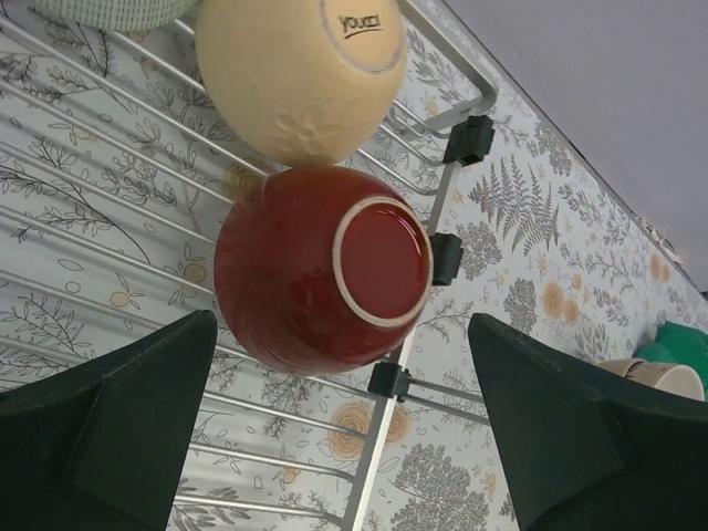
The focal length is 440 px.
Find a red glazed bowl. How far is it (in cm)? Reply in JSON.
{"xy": [323, 262], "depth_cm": 17.8}
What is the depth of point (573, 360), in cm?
9.9
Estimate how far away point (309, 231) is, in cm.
17.9
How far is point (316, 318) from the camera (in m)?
0.18
